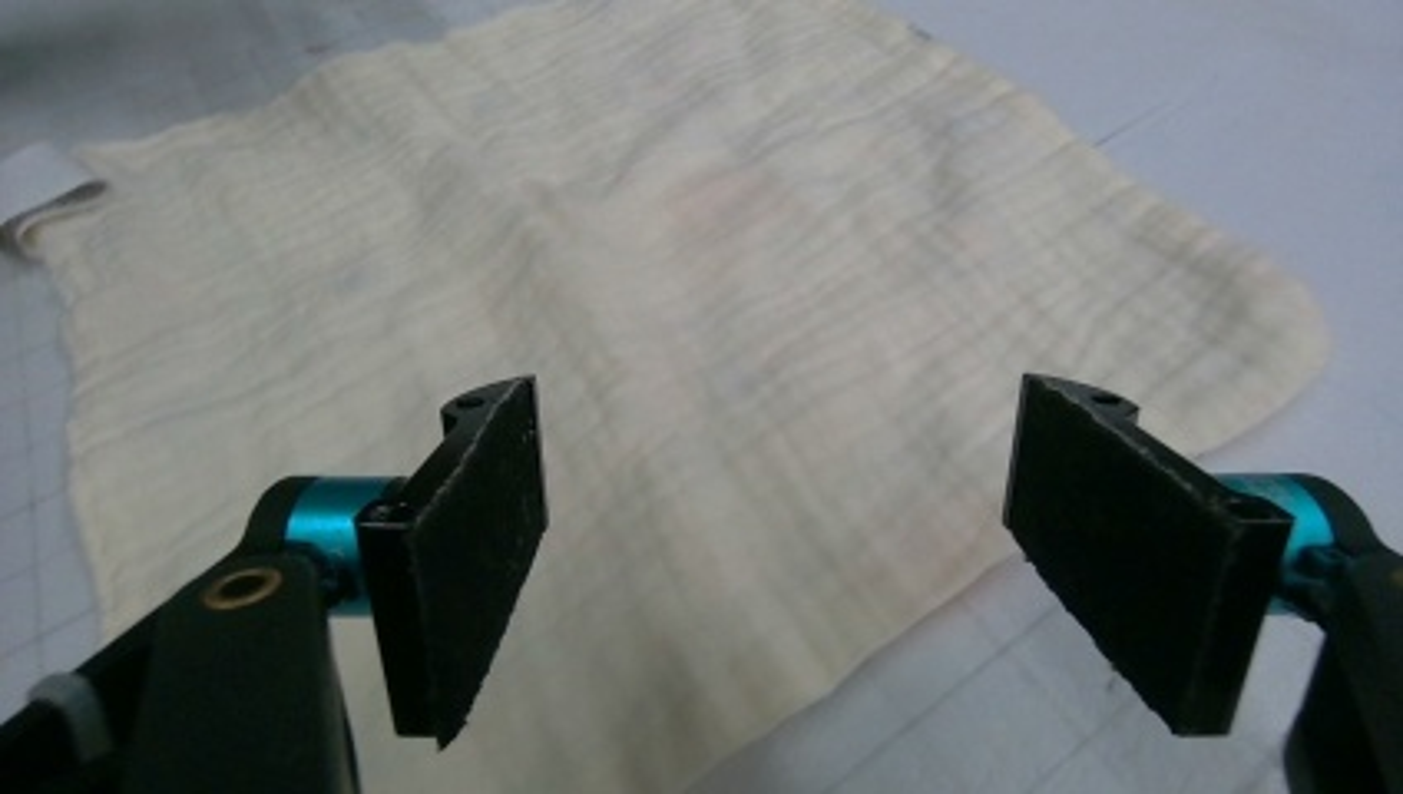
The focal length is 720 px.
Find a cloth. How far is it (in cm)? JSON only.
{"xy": [709, 206], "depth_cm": 22.0}
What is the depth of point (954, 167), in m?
0.22
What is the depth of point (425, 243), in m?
0.22
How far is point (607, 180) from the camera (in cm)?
23.1
